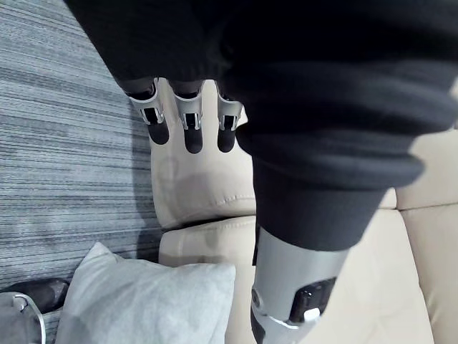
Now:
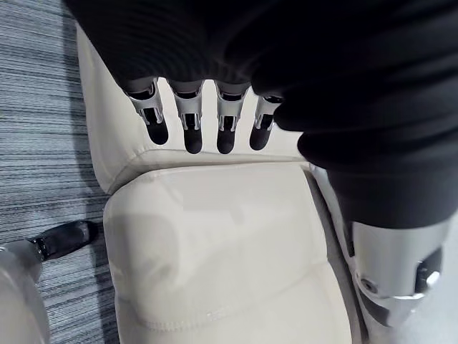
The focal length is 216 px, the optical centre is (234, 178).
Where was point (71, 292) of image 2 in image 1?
hidden
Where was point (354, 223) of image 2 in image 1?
on the gripper
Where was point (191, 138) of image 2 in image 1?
on the gripper
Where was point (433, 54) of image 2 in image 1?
on the gripper
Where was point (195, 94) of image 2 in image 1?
on the gripper
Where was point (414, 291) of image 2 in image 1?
moved
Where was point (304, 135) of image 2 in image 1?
on the gripper
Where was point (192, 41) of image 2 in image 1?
on the gripper
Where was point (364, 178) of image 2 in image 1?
on the gripper
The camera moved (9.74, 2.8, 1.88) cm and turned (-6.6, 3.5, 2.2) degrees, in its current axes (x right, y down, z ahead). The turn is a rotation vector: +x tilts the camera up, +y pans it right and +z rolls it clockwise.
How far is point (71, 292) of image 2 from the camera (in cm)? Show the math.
In image 1: hidden, so can't triangulate
Depth ≈ 52.7 cm
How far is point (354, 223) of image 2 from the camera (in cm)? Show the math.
In image 1: it moves with the camera, so can't triangulate
Depth ≈ 8.9 cm
